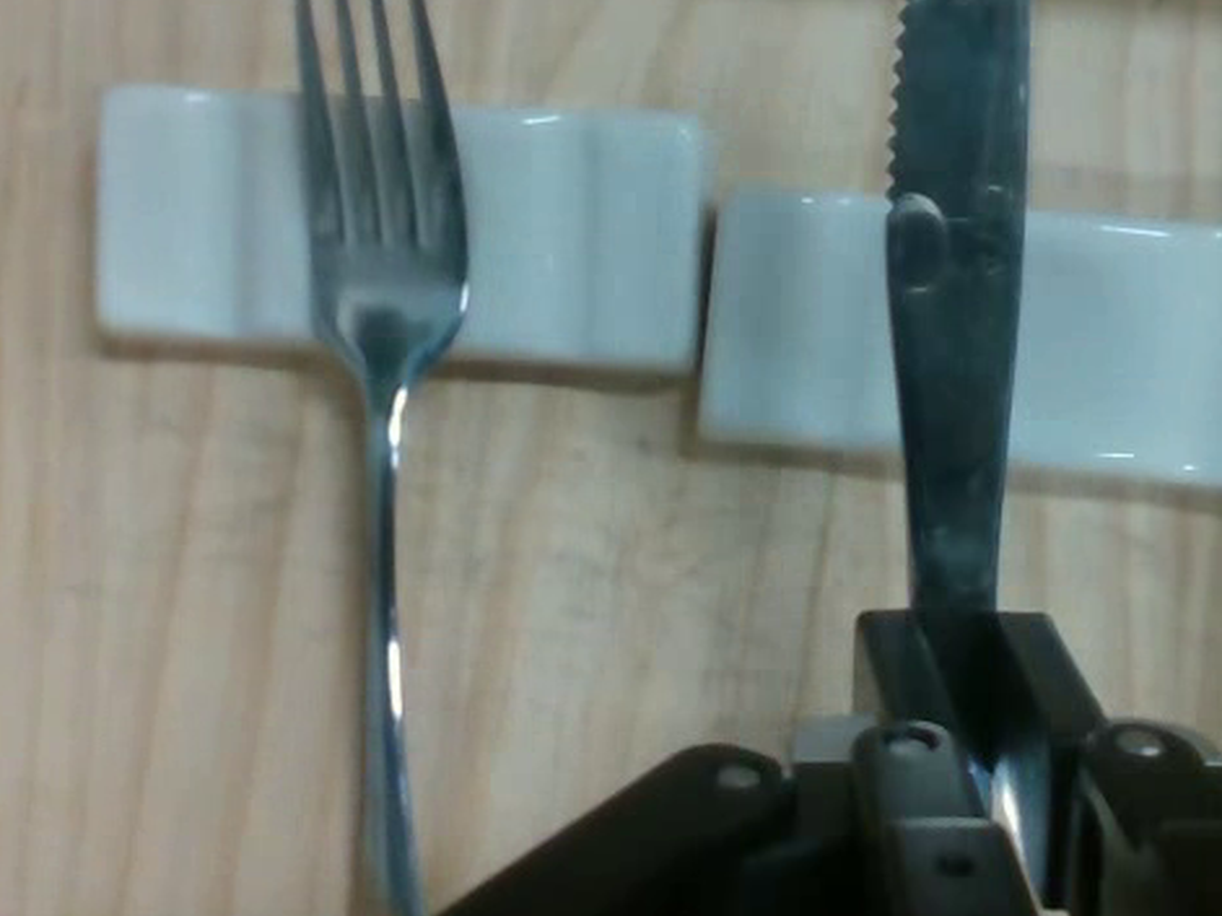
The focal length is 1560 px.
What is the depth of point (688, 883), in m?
0.12
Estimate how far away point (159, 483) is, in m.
0.30
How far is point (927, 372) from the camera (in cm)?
17.3
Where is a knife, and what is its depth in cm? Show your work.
Position in the image: (958, 265)
Opposite edges: (894, 200), (1026, 206)
Apparent size = sqrt((1026 - 894)^2 + (206 - 200)^2) = 132 px
Physical size ≈ 1.4 cm
Distance from the camera = focal length * physical size / apparent size = 1560 * 1.4 / 132 = 16.5 cm
